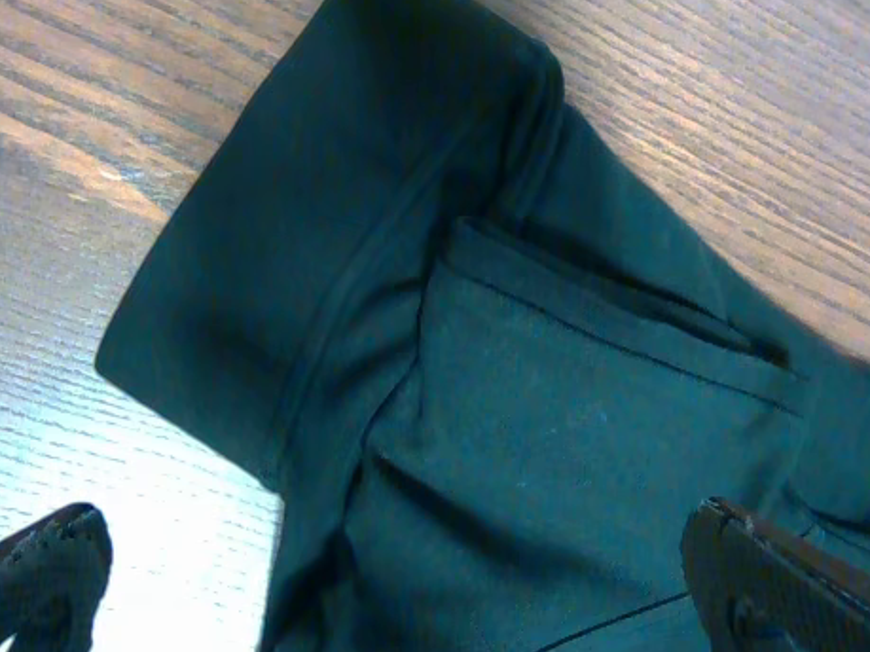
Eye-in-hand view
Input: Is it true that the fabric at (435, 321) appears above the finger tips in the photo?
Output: Yes.
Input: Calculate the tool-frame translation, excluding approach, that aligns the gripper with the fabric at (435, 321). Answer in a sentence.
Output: Move the gripper 1.4 centimetres to the right and 2.9 centimetres down.
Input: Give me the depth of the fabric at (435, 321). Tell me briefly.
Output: The camera is 22.7 centimetres from the fabric at (435, 321).
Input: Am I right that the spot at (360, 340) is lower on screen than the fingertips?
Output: No.
